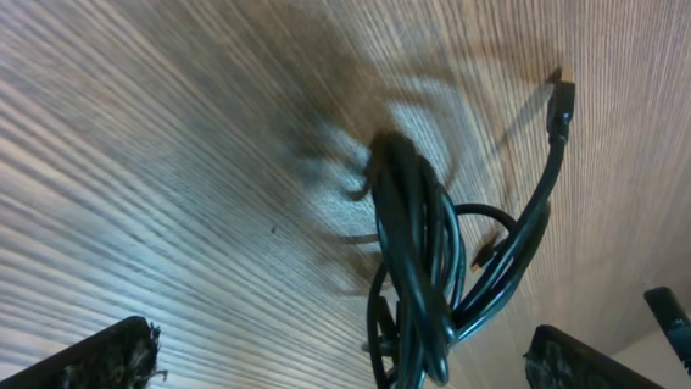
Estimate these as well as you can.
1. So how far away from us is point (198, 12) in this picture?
About 11.4 cm.
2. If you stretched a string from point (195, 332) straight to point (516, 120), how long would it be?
Approximately 20.4 cm.
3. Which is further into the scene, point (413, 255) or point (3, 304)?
It's point (3, 304).
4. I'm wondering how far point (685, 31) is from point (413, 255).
Roughly 19.4 cm.
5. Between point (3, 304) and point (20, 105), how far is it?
~9.4 cm
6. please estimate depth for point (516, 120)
Around 19.7 cm.
